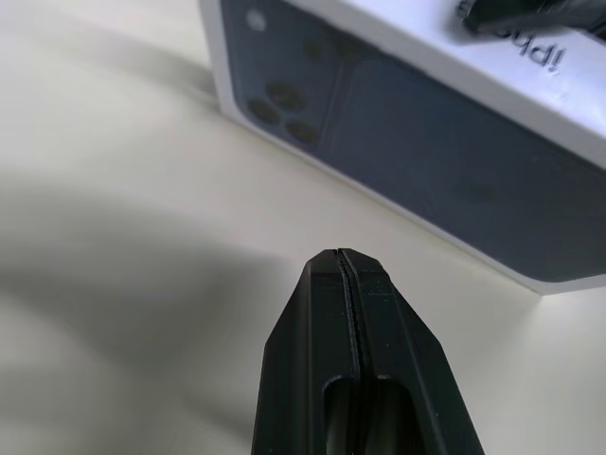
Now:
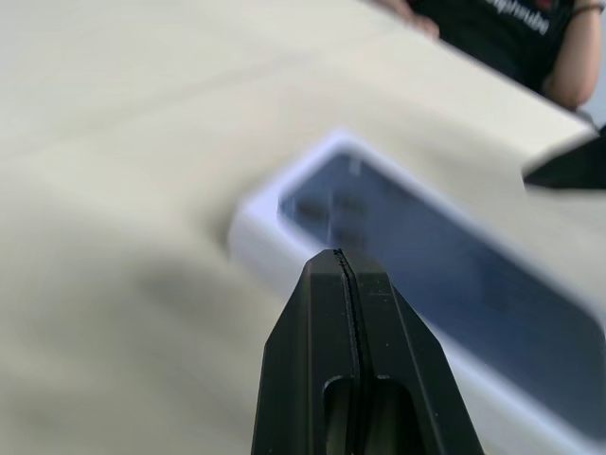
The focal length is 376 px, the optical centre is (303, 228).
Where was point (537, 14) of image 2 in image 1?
out of view
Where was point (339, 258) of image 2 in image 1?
on the gripper
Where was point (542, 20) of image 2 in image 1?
out of view
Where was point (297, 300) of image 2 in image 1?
on the gripper
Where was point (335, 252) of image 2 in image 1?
on the gripper
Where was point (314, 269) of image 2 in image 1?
on the gripper
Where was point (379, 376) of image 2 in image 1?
on the gripper
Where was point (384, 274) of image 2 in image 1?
on the gripper
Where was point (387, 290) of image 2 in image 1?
on the gripper
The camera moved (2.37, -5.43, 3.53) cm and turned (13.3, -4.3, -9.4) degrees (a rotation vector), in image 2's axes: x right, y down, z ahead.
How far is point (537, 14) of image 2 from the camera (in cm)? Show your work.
In image 1: out of view, so can't triangulate
Depth by eye ≈ 94.2 cm
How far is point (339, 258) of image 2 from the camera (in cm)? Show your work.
In image 1: it moves with the camera, so can't triangulate
Depth by eye ≈ 8.4 cm
